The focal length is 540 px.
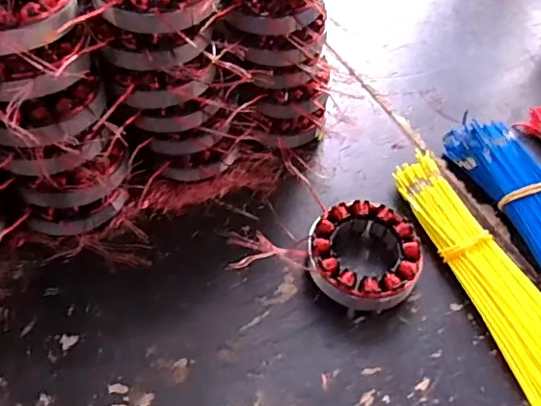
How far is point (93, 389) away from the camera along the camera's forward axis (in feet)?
1.226

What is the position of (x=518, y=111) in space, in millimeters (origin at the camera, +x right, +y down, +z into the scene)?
(271, -100, 576)

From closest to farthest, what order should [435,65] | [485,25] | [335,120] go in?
[335,120] < [435,65] < [485,25]

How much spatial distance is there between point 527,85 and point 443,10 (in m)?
0.157

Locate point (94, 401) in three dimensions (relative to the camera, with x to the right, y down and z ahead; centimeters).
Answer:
(-11.3, 12.7, 36.8)

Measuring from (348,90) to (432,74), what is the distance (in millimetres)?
110

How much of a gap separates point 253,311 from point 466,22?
1.591 ft

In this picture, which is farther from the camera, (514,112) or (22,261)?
(514,112)

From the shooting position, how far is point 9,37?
0.315 m

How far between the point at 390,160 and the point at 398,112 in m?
0.066

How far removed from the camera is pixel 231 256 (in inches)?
17.46

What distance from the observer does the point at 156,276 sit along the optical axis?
1.406ft

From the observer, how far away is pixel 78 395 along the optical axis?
37.1cm

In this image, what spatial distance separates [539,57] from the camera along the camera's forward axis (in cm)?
64.6

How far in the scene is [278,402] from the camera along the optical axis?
37.5 cm

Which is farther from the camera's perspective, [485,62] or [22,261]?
[485,62]

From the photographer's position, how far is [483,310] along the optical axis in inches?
16.46

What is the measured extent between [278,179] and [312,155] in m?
0.048

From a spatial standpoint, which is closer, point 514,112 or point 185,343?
point 185,343

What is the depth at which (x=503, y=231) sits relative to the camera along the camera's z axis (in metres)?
0.473

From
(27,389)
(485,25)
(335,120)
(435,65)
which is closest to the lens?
(27,389)

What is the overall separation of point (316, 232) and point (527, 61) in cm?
39.7

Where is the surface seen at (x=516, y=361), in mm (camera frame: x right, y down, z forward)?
(177, 112, 396)
